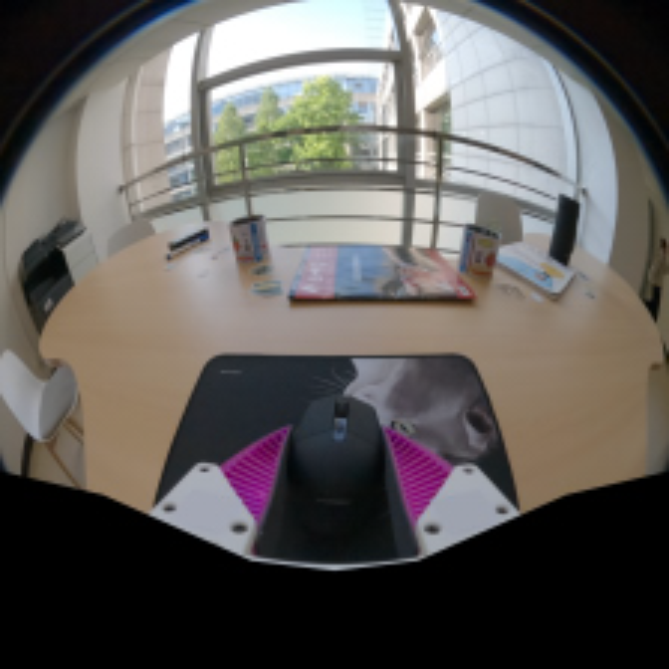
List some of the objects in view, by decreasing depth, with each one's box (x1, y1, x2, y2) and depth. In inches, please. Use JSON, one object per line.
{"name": "white chair", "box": [475, 191, 523, 245], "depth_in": 43.8}
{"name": "printed mug", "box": [230, 215, 269, 263], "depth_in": 18.0}
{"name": "white paper booklet", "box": [496, 242, 573, 299], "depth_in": 16.9}
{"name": "printed mug", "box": [460, 224, 502, 275], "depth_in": 15.2}
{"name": "black mouse pad", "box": [155, 355, 517, 505], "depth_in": 8.7}

